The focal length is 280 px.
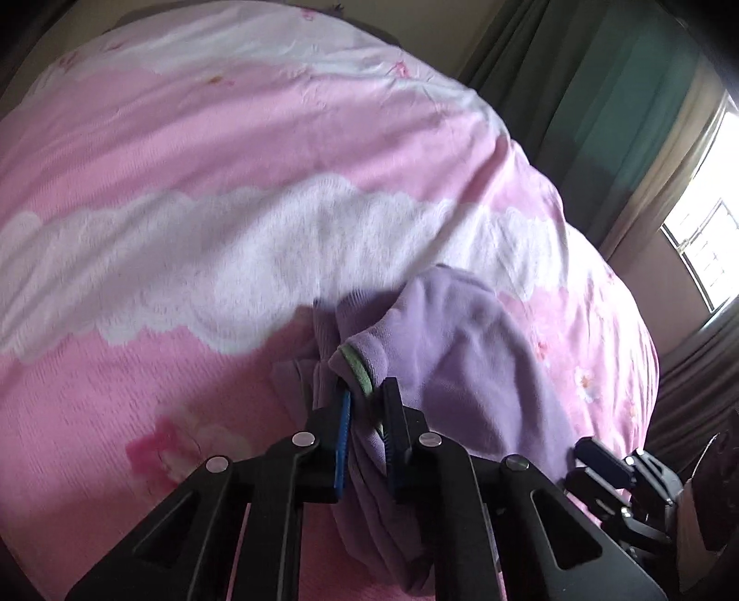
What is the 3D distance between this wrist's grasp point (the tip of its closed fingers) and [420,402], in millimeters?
32

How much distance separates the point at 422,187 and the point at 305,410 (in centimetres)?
25.7

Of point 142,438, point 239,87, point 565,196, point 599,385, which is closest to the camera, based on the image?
point 142,438

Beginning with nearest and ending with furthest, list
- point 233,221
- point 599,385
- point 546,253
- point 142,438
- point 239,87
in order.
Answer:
point 142,438 < point 233,221 < point 239,87 < point 599,385 < point 546,253

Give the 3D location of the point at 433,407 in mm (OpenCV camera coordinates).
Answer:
(36, 48, 137)

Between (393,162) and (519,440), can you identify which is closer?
(519,440)

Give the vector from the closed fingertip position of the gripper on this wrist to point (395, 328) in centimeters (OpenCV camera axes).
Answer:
(1.6, -2.7, 1.4)

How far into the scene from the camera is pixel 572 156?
1140 mm

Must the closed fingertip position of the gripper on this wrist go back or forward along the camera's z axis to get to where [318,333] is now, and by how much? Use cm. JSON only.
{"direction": "forward", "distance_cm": 3.8}

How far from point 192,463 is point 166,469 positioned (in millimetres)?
17

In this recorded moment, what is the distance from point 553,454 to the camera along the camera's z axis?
0.123 m

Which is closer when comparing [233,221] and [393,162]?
[233,221]

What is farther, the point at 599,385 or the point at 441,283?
the point at 599,385

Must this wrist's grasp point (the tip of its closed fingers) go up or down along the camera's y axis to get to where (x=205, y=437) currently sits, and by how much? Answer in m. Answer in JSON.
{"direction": "down", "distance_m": 0.032}

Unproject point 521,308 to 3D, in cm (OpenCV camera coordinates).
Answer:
(17.7, -0.5, 28.5)

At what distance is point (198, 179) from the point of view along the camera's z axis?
19.1cm

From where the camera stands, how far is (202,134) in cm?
20.9

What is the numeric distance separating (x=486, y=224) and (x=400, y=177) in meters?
0.126

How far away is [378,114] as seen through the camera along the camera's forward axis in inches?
12.80

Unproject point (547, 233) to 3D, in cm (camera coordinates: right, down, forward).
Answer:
(31.3, -13.6, 39.7)

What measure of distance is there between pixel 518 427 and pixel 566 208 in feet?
5.636

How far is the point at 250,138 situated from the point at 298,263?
16.5 centimetres

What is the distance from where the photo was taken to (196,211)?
17.5 centimetres

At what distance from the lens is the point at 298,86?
27.5 cm

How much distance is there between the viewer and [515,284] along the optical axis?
0.299 metres

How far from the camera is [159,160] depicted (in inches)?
7.09
